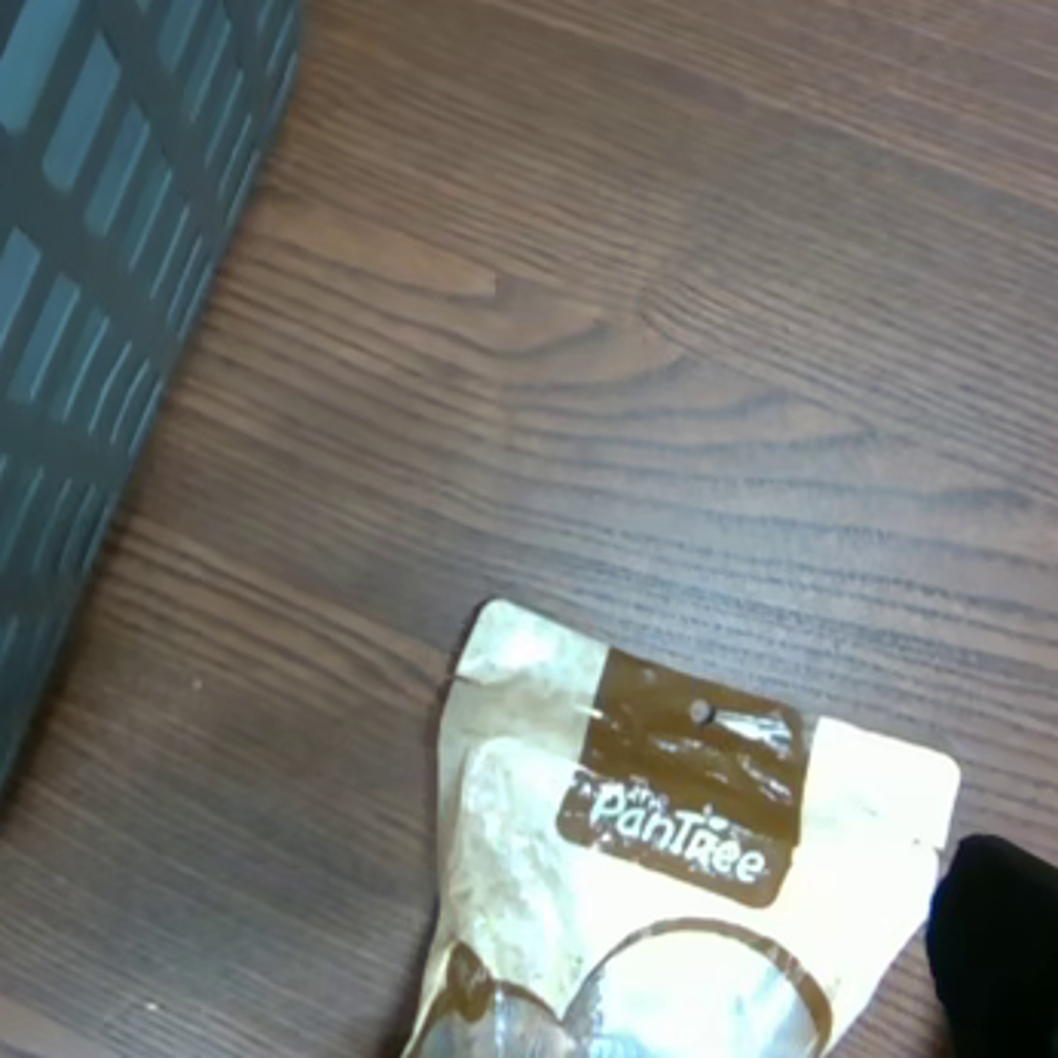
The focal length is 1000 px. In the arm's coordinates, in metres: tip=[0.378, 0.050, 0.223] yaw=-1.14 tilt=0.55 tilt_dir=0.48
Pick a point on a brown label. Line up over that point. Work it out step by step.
Brown label: at (686, 793)
Spot straight below the gripper: (422, 713)
Error right in the picture ≈ 0.080 m
Error up in the picture ≈ -0.022 m
Picture right, in the arm's axes = (cos(yaw), sin(yaw)) = (cos(-1.14), sin(-1.14)) = (0.418, -0.909)
Picture up, in the arm's axes = (-sin(yaw), cos(yaw)) = (0.909, 0.418)
Move = error right * picture right + error up * picture up = 0.080 * (0.418, -0.909) + (-0.022) * (0.909, 0.418) = (0.013, -0.082) m
Target = tip + move = (0.378, 0.050) + (0.013, -0.082) = (0.391, -0.032) m
Length of the move = sqrt(0.013^2 + (-0.082)^2) = 0.083 m
Lined up to begin with (within 0.02 m)? 0.083 >= 0.02, so no
